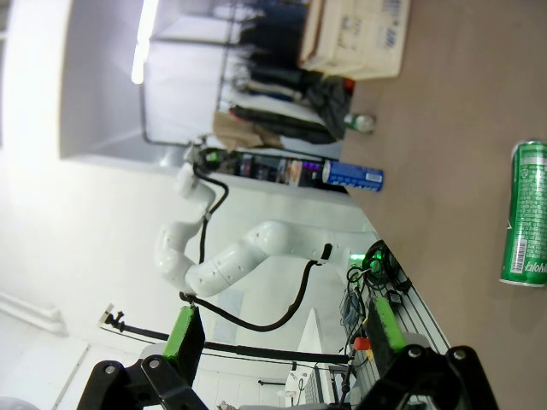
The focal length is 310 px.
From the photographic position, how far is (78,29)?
1.528 meters

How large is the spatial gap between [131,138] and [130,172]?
54.3 cm

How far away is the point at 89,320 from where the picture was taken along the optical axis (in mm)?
1960

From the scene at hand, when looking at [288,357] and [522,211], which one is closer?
[522,211]

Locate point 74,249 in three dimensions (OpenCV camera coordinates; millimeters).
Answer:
(-1305, 254, 1785)

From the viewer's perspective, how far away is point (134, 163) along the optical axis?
5.745ft

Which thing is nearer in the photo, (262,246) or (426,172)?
(426,172)

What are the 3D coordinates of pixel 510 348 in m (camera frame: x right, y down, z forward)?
(0.247, 0.144, 0.240)

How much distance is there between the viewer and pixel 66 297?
191.0 cm

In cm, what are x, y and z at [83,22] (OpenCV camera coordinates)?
(-125.3, -124.3, 154.7)

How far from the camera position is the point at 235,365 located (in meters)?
2.096

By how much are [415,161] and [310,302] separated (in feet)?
4.456

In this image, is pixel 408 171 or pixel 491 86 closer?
pixel 491 86

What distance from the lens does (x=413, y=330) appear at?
25.88 inches

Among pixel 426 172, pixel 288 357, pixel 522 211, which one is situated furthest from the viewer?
pixel 288 357

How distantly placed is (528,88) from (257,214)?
1471mm

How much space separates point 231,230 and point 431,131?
1.330 meters

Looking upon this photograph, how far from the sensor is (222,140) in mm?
1677

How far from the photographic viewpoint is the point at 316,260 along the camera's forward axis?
36.52 inches

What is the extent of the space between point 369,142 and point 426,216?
374 mm

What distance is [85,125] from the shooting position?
1.830 meters

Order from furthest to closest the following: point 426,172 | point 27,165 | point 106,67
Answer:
point 106,67
point 27,165
point 426,172

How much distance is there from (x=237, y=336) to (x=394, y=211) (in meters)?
1.515
